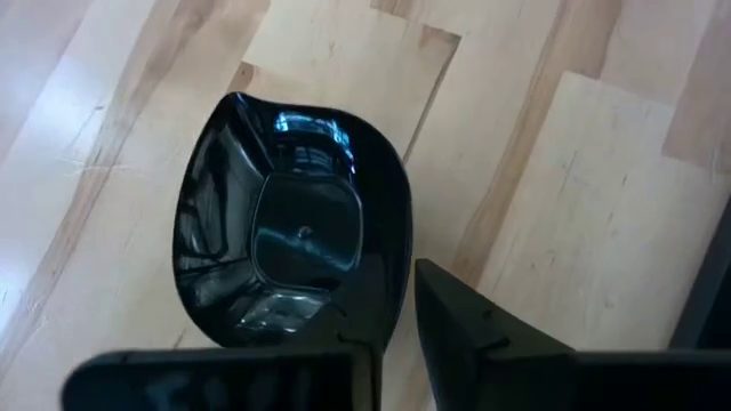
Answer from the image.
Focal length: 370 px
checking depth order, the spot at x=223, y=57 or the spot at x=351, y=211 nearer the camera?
The spot at x=351, y=211 is nearer.
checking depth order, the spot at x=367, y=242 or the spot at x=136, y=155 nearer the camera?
The spot at x=367, y=242 is nearer.
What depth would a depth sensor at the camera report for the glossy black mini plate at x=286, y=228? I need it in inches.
Close to 5.8 inches.
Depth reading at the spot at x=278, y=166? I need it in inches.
5.8 inches from the camera.
